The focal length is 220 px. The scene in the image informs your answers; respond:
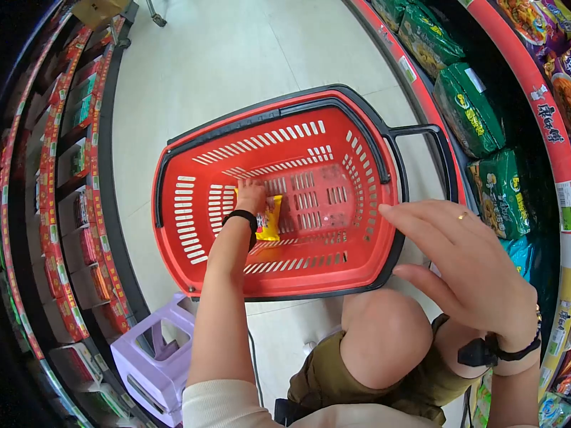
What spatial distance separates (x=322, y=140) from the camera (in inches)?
18.11

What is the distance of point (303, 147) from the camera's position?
0.489 m

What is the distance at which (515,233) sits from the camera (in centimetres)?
26.2

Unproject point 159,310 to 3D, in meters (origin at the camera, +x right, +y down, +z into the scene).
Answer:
(-0.499, 0.363, 0.684)

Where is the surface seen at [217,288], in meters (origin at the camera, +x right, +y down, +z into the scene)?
(-0.097, 0.102, 0.283)

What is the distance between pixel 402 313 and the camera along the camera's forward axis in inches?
8.58

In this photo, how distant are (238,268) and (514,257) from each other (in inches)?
21.84

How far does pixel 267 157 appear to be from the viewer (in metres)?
0.507

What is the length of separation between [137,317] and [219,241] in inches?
33.90

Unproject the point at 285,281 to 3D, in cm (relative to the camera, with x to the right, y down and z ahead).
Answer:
(-0.1, 11.5, 36.7)

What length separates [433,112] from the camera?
41.0 cm

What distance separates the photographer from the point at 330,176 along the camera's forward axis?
2.048 ft

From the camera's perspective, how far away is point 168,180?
17.23 inches

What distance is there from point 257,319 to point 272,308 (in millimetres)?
82

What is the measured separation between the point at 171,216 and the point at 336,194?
44.7 cm

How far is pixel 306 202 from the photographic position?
2.128 ft
